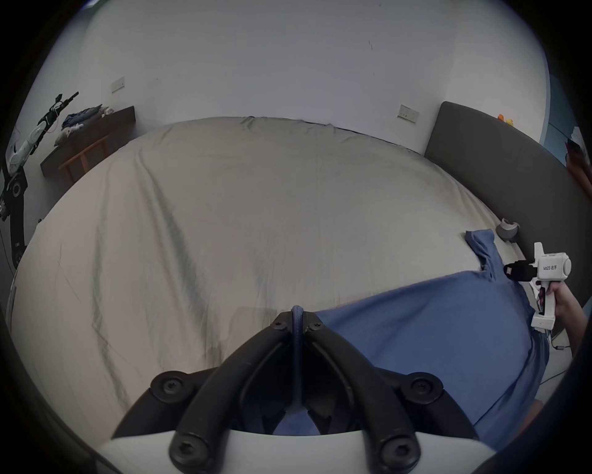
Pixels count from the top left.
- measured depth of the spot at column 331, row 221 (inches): 11
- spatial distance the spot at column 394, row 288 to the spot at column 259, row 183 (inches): 12
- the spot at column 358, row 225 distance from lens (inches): 11
